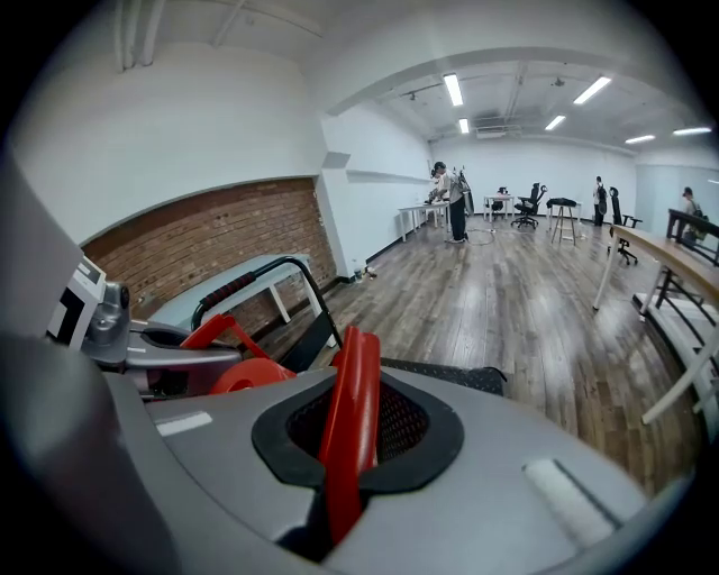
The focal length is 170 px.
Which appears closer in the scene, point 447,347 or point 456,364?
point 456,364

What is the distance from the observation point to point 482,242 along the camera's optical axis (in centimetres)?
267.0

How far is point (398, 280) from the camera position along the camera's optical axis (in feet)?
6.646

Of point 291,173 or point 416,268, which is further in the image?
point 416,268

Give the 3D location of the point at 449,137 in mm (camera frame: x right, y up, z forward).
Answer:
(2886, 4882, 4139)

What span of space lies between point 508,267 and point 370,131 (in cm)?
302.7

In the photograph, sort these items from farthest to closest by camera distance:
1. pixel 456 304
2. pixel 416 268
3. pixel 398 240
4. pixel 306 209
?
pixel 398 240, pixel 416 268, pixel 306 209, pixel 456 304

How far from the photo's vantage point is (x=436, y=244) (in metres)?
3.014

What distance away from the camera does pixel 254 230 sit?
1336 millimetres

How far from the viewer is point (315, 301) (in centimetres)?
105.9

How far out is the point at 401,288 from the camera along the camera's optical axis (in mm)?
1843

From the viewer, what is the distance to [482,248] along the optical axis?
2.396 meters

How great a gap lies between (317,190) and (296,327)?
1.550 metres

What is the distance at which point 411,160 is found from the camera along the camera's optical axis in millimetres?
3683

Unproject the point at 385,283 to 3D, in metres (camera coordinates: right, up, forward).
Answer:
(0.280, 0.016, 2.013)

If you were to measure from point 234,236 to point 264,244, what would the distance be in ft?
0.946

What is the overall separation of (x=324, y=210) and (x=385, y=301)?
4.196ft

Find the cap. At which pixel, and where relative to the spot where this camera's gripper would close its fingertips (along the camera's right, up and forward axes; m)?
(248, 376), offset (-0.086, -0.022, 0.006)
